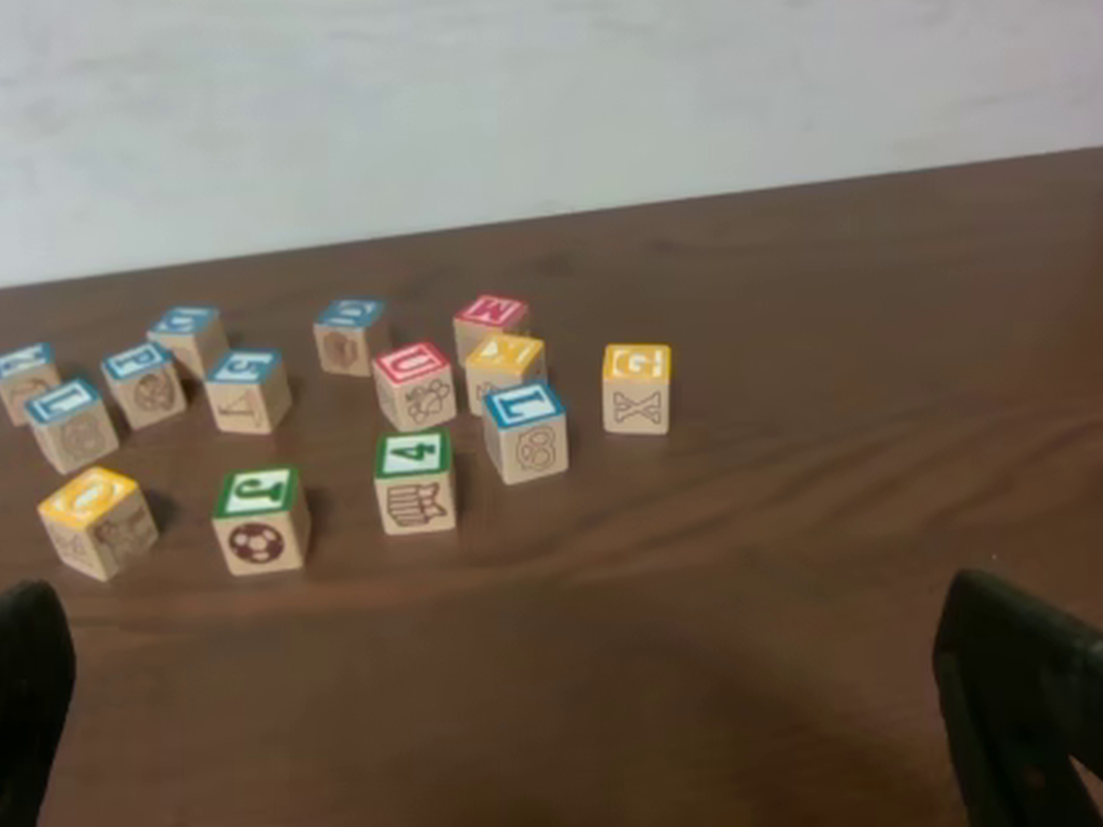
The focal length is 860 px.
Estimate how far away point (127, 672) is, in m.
0.308
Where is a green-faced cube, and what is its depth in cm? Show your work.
Location: (411, 456)
Edge pixels: (410, 435), (418, 532)
Apparent span = √((418 − 410)² + (532 − 435)²) = 97 px
True span ≈ 4.0 cm
Distance = focal length × true span ÷ apparent span = 860 × 4.0 ÷ 97 = 35.5 cm
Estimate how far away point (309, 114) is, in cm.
57.7
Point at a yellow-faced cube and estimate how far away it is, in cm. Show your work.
Location: (635, 362)
Edge pixels: (638, 346), (638, 433)
Apparent span = 433 − 346 = 87 px
True span ≈ 4.0 cm
Distance = focal length × true span ÷ apparent span = 860 × 4.0 ÷ 87 = 39.5 cm
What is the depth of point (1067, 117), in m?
0.641
